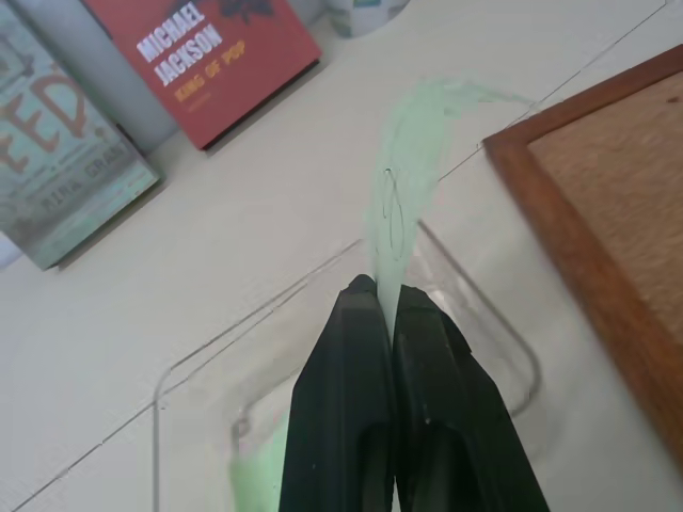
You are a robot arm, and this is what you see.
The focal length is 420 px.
Along the camera's viewing axis, how much farther is the surface at [252, 20] than the surface at [406, 453] in centimeters? Digits only.
35.2
Please give distance of the surface at [51, 64] from the surface at [252, 20]. [centimeters] Digits only.
20.1
Distance of the surface at [610, 92] from the lens in centimeters? Digits only.
21.9
What's the z-distance of the surface at [51, 64] from the camera in centimeters? Digits only.
40.6
From the camera's point of view, which is nearer: the surface at [26, 99] or the surface at [456, 156]?
surface at [456, 156]
Please tell me the depth of the surface at [329, 98] as seen from the camera. [centimeters] Digits only.
39.8
